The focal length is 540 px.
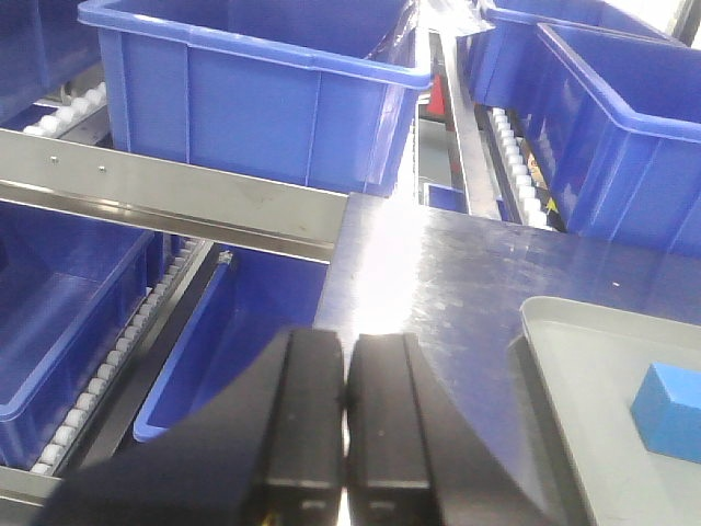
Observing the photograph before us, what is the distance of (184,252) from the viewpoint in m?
1.455

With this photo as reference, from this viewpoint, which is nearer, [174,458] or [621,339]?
[174,458]

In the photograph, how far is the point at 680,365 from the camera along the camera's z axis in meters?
0.378

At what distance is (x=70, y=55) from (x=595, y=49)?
0.793 m

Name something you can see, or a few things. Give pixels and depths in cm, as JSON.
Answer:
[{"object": "shelf", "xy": [175, 204], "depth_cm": 63.8}]

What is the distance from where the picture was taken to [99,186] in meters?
0.638

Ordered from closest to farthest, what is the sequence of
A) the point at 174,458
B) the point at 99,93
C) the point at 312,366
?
the point at 174,458 → the point at 312,366 → the point at 99,93

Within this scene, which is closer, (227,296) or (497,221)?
(497,221)

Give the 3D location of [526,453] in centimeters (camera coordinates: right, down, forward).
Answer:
(9.9, 11.5, 29.0)

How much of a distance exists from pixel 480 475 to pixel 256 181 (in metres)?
0.549

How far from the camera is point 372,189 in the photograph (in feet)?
1.942

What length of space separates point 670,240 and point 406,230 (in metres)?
0.299

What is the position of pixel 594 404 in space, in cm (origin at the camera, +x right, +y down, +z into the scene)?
(15.1, 9.9, 32.3)

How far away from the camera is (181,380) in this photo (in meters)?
0.908

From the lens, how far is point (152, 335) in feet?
4.106

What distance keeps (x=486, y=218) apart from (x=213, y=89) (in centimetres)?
31.4

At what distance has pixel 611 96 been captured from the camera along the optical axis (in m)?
0.553

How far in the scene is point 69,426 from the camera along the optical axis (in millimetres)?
985
